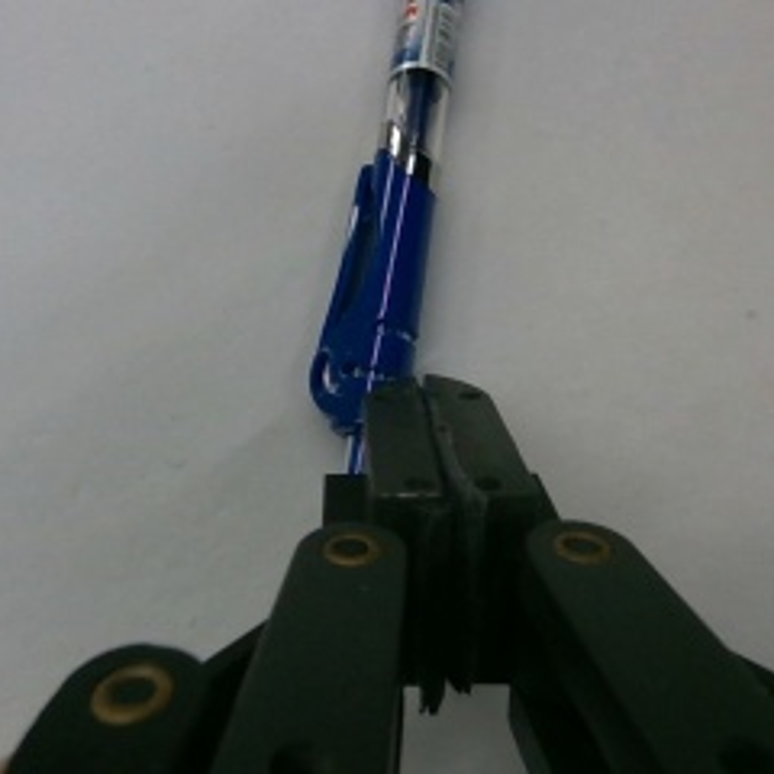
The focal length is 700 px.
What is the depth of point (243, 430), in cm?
12.0
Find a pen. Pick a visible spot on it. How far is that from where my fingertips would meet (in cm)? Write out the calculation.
Where the fingertips would meet: at (424, 434), depth: about 11.4 cm
Pen: at (385, 282), depth: about 10.3 cm
Forward = object depth - fingertip depth = 10.3 - 11.4 = -1.1 cm
Right of the fingertips: about -0.7 cm
Down from the fingertips: about -2.3 cm
Total distance = sqrt(forward^2 + right^2 + down^2) = sqrt((-1.1)^2 + (-0.7)^2 + (-2.3)^2) = 2.6 cm
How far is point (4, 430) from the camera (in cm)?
12.4
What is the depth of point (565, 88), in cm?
13.5
